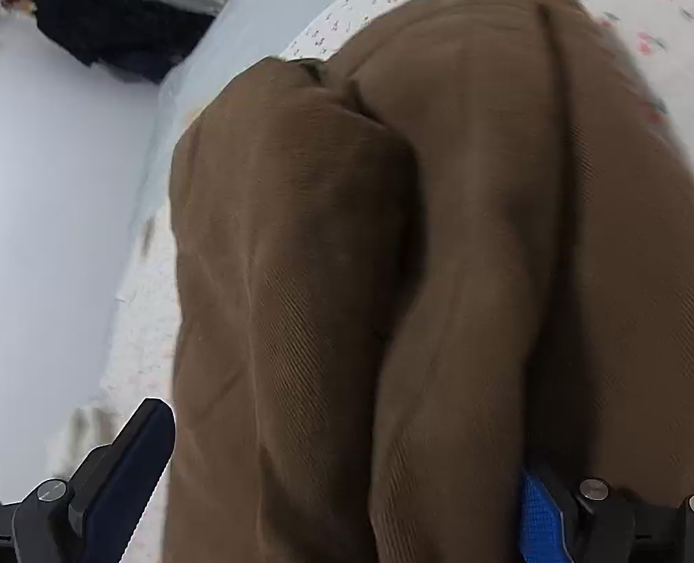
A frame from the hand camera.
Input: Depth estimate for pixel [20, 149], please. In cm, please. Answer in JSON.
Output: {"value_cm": 146.7}
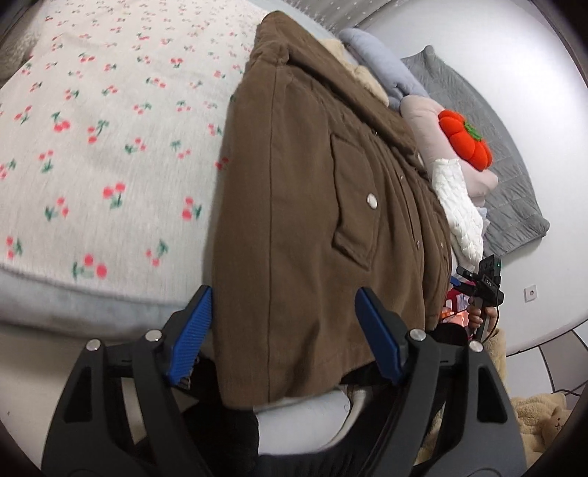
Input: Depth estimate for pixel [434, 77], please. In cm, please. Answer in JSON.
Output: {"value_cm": 115.3}
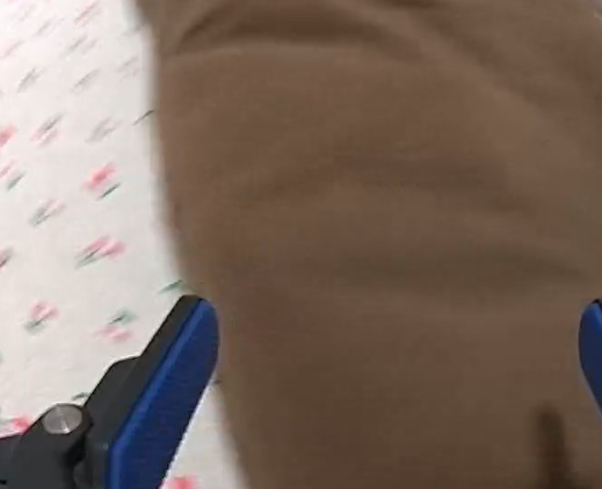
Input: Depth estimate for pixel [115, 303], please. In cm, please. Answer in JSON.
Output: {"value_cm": 20.9}
